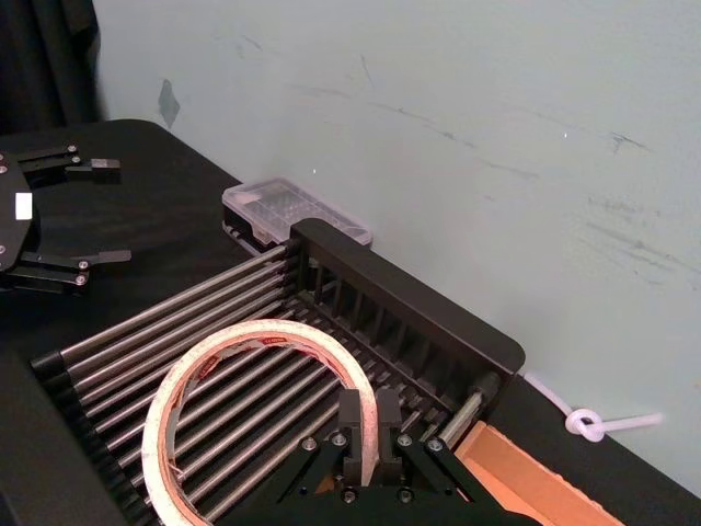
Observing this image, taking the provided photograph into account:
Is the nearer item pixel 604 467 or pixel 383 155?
pixel 604 467

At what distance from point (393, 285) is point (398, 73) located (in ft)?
0.609

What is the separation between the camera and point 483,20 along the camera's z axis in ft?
0.995

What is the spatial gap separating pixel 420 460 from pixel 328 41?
39.4cm

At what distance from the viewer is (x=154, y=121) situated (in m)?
0.758

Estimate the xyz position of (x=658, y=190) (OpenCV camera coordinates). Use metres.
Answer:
(0.190, -0.050, 0.266)

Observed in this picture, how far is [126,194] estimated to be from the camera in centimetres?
54.7

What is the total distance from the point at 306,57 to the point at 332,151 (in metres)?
0.098

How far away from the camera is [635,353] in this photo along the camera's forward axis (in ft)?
1.024

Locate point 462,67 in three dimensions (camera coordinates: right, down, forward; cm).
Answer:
(8.3, -15.4, 32.7)

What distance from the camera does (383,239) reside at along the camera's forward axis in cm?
45.6

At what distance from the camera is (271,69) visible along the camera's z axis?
19.24 inches

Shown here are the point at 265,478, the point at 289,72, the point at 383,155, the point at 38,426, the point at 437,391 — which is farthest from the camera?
the point at 289,72

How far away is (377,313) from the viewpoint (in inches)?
14.24

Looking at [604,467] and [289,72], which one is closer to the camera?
[604,467]

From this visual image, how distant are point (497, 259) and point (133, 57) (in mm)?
715

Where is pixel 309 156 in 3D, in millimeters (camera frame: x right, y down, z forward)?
(-50, -130, 494)

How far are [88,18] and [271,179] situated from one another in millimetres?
658

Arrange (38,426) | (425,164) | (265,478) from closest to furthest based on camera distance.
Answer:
1. (38,426)
2. (265,478)
3. (425,164)

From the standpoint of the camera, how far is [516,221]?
341 mm

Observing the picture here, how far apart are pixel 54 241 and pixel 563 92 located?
496 millimetres

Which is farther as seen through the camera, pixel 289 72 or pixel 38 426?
pixel 289 72

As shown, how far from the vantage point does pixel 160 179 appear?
1.935 ft
